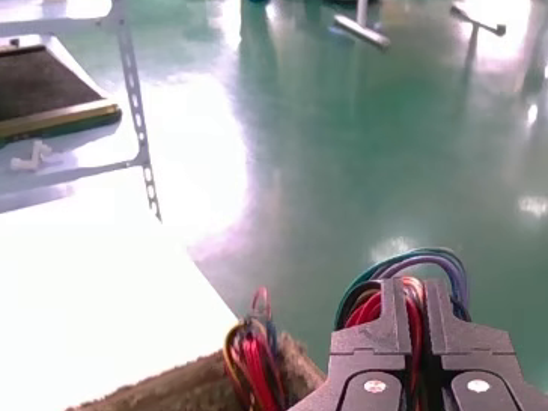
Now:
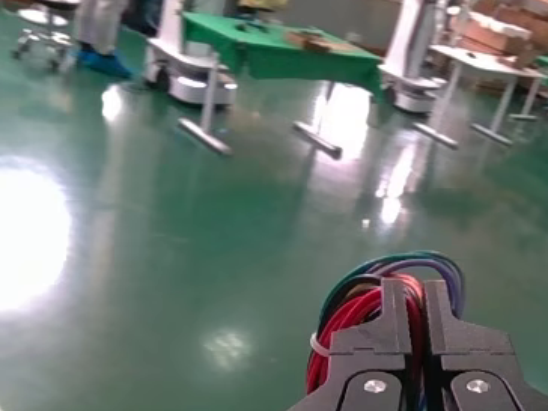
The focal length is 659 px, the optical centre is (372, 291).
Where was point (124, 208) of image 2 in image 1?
[291, 111]
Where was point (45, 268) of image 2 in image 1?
[227, 176]
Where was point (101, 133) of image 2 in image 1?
[259, 42]
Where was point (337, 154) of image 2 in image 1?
[502, 31]
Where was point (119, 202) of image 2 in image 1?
[286, 106]
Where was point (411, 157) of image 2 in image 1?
out of view
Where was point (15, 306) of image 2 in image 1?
[206, 210]
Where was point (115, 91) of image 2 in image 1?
out of view
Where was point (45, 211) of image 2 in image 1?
[220, 122]
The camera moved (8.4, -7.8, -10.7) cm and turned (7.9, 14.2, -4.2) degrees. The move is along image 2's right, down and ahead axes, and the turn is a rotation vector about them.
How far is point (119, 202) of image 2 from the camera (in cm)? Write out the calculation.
Same point in image 1: (286, 106)
Lens distortion: small
With the camera's turn undone = (286, 106) rotated by (-7.9, -14.2, 4.2) degrees = (127, 181)
Shift in y = 181 − 202 = -21 px
Pixels from centre = 181 − 291 = -110 px
Depth = (focal length × move down − pixels from centre × move ahead) / shift = (659 × (-7.8) − (-110) × (-10.7)) / (-21) = (-5140.2 − 1177) / (-21) = -6317.2 / (-21) = 300.8 cm
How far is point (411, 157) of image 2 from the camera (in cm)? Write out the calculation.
Same point in image 1: out of view, so can't triangulate
Depth by eye ≈ 489.3 cm
